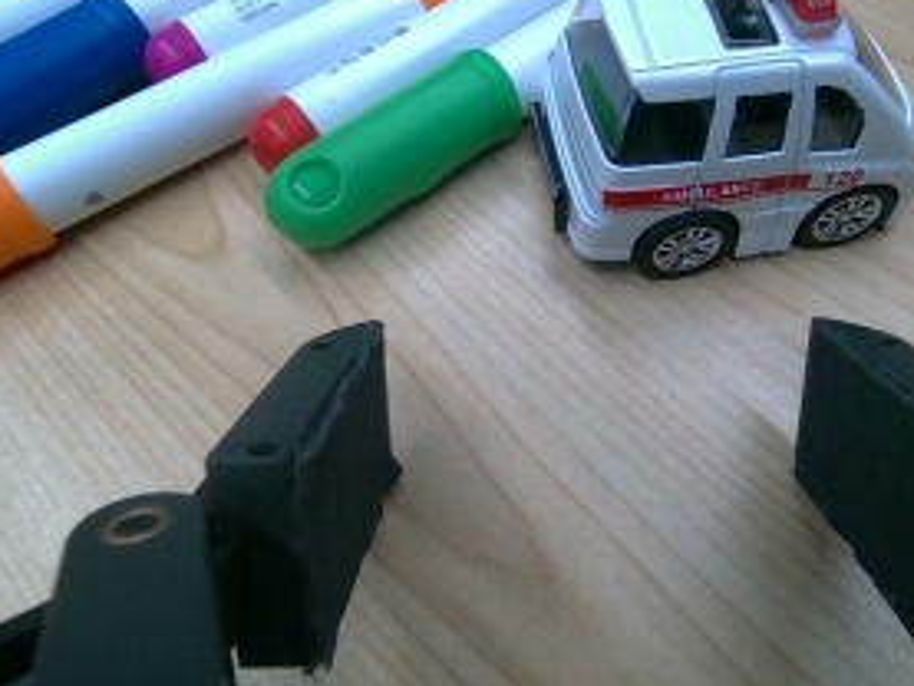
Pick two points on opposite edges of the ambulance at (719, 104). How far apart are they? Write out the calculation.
Physical size ≈ 5.7 cm
Edge pixels: (538, 145), (892, 66)
Apparent size = √((892 − 538)² + (145 − 66)²) = 363 px
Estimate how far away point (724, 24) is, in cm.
10.3
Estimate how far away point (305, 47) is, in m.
0.134
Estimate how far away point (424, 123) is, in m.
0.121
